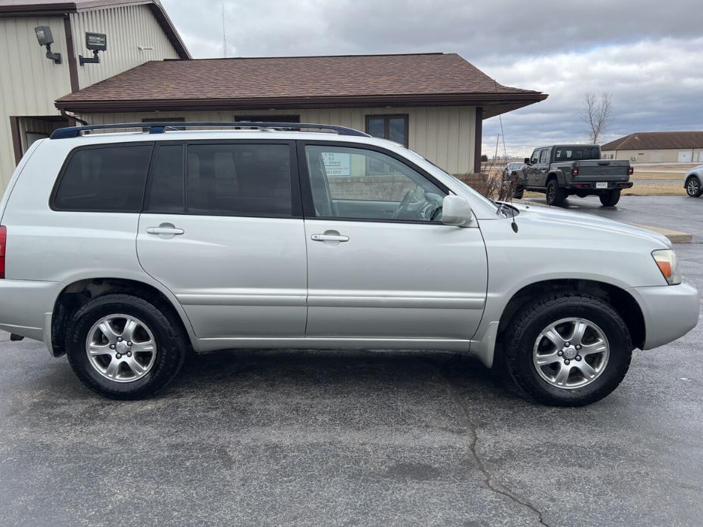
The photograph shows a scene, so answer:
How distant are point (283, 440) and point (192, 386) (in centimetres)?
120

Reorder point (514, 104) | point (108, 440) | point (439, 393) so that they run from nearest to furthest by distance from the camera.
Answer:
point (108, 440)
point (439, 393)
point (514, 104)

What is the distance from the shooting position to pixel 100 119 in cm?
1399

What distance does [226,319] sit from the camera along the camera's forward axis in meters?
3.92

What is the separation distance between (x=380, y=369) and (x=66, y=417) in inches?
92.2

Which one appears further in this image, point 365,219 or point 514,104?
point 514,104

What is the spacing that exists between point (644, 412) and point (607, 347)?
517 millimetres

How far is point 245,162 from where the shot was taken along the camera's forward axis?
399 cm

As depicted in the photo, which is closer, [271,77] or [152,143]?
[152,143]

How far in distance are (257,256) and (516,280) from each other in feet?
5.64

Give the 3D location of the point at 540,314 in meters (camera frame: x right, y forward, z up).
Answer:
(1.24, 3.81, -0.34)

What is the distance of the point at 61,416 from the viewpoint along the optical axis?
12.5ft

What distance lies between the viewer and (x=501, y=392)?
424 centimetres

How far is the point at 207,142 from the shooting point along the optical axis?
13.2ft

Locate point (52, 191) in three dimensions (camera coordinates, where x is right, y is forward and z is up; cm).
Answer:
(-208, 395, 50)

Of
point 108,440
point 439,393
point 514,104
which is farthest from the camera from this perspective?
point 514,104

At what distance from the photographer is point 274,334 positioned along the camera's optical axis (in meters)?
3.98

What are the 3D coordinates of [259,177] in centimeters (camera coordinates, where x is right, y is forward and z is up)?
(-64, 396, 59)

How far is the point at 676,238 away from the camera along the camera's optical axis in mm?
11565

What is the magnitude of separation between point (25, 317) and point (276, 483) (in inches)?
87.0

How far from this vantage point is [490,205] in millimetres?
3961

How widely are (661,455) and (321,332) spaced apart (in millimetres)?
2179
